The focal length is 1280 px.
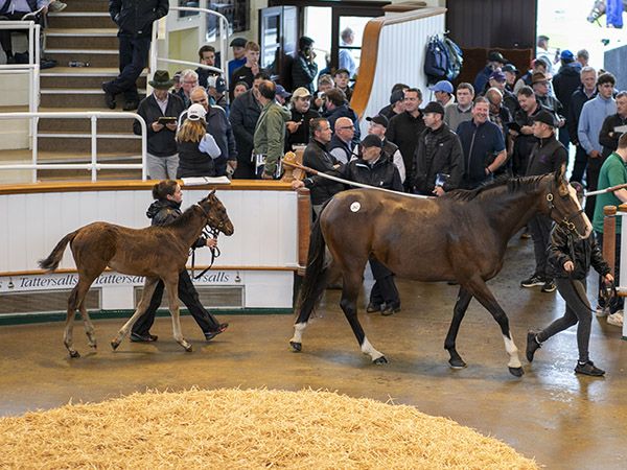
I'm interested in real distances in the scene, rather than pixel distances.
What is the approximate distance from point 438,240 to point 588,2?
656 inches

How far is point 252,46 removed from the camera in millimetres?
16484

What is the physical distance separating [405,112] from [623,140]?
291 cm

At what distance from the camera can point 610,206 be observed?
11.5 m

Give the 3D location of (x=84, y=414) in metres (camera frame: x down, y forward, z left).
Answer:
(1.19, 8.52, 1.52)

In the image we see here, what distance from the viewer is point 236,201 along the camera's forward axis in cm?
1199

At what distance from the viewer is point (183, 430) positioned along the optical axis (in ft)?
26.2

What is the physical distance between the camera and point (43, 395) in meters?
9.55

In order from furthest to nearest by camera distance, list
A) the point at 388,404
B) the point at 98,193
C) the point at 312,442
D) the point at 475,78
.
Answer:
the point at 475,78, the point at 98,193, the point at 388,404, the point at 312,442

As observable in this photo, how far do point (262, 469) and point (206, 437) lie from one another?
62 centimetres

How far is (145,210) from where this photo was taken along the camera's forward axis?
38.9 ft

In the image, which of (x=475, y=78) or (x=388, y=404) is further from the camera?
(x=475, y=78)

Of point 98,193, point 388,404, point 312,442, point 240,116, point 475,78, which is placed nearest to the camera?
point 312,442

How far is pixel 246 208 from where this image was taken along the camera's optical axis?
1201 centimetres

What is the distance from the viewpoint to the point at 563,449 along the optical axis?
8336 millimetres

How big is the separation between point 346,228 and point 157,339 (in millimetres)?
2038

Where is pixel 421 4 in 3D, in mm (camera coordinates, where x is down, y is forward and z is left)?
(-3817, 21250, -1791)

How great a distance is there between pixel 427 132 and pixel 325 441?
5.77 meters

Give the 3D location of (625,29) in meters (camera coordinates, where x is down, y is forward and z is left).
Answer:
(-3.86, 24.09, -5.86)

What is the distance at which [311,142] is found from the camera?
12477 millimetres

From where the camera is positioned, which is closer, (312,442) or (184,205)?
(312,442)

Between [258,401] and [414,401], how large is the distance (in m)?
1.33
